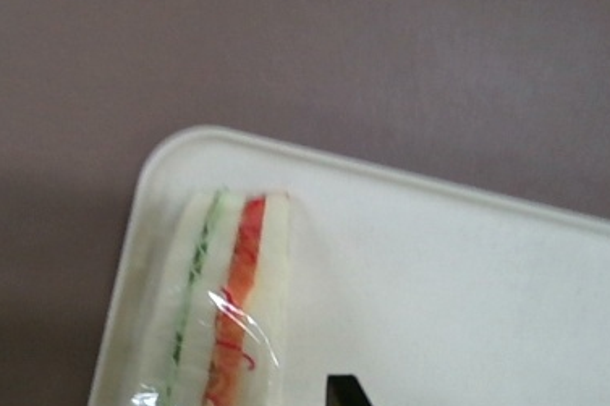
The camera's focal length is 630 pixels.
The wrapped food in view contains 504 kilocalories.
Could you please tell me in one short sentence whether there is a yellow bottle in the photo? No, there is no yellow bottle in the photo.
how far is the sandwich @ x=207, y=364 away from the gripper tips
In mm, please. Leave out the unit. 109
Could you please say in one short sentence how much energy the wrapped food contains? The wrapped food contains 504 kilocalories.
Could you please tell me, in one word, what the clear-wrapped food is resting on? Tray
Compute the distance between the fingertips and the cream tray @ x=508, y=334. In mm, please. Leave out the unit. 189
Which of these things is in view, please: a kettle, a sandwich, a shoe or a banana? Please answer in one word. Sandwich
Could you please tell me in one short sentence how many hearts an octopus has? An octopus has three hearts.
